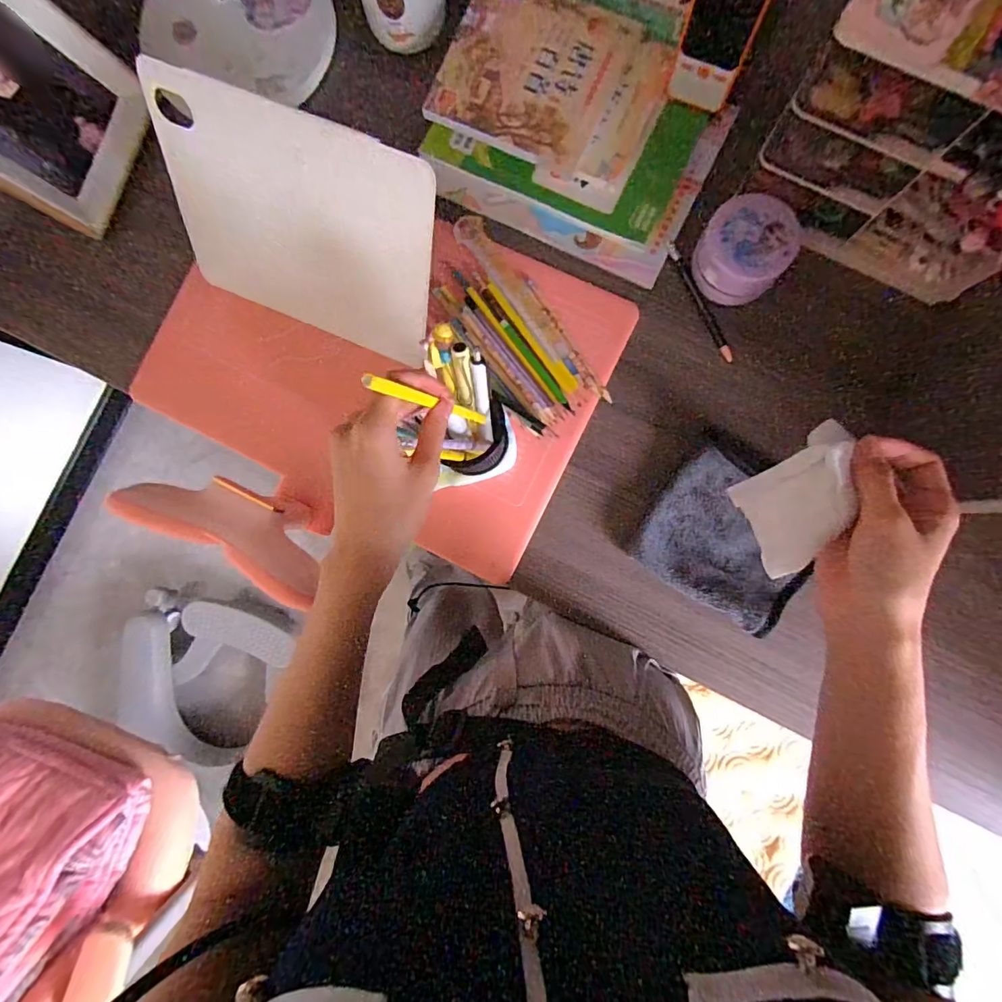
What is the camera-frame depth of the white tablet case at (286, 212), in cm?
45.4
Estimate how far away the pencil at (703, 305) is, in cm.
50.0
